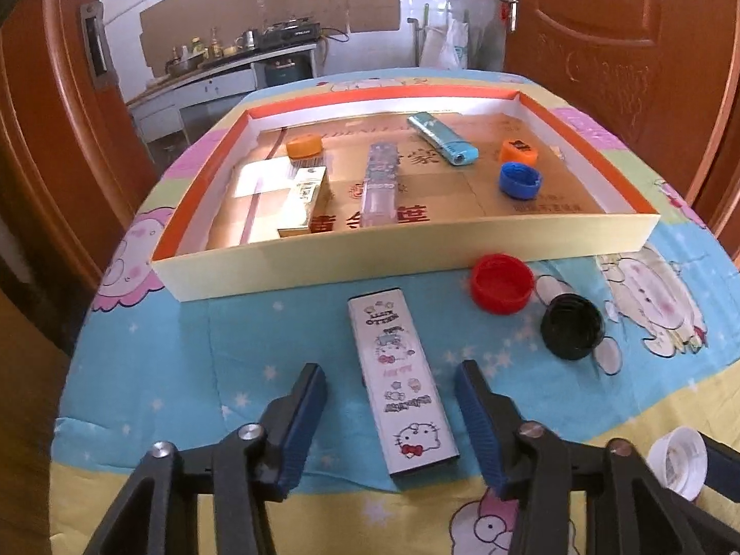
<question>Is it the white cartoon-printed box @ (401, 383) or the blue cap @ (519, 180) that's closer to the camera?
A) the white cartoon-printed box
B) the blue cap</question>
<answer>A)</answer>
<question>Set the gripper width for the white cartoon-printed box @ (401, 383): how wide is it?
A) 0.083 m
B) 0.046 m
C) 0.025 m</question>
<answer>C)</answer>
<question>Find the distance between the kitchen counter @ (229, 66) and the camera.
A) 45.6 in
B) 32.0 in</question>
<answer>A)</answer>
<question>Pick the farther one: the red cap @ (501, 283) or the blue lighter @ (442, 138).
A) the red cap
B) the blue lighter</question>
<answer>B)</answer>
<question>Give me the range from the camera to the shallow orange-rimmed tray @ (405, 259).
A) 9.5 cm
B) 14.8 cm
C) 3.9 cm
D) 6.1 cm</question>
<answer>B)</answer>
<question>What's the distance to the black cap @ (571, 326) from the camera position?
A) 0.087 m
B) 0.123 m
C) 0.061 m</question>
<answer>B)</answer>
